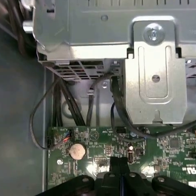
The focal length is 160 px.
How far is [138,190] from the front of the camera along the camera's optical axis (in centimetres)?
8.7

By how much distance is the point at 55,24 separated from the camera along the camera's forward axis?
0.133m

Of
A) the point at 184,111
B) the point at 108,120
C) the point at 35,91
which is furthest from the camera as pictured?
the point at 108,120

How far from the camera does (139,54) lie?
129mm

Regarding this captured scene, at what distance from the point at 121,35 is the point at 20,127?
125 mm

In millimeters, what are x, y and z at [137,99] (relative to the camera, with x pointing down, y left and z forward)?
(1, -31, 126)

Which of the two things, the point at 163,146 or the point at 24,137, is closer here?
the point at 24,137

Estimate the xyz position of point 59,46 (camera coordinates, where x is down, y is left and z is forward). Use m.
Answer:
(-0.042, 0.032, 0.136)

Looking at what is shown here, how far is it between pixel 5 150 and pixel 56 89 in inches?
4.39

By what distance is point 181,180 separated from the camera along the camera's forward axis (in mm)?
194

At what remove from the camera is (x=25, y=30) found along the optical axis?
0.130 m

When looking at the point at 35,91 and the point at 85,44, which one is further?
the point at 35,91

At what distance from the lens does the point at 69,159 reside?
208 millimetres

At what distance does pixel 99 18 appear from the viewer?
0.439 ft

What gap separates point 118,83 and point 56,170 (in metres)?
0.140

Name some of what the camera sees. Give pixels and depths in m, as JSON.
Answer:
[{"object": "round coin battery", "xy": [77, 151], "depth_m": 0.202}, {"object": "silver drive cage", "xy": [152, 81], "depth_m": 0.126}]

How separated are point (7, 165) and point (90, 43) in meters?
0.122

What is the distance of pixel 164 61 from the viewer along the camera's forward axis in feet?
0.417
